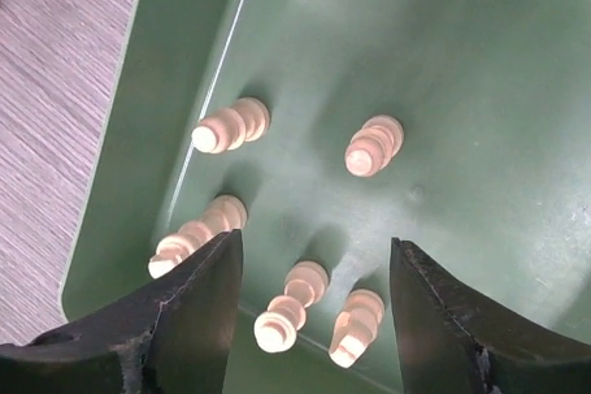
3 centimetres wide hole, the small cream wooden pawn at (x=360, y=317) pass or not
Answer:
yes
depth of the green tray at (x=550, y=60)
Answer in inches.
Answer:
about 6.6 inches
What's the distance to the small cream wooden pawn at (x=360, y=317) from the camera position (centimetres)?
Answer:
about 19.3 centimetres
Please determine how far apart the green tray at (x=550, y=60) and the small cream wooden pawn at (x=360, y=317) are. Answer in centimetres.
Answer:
about 11.3 centimetres
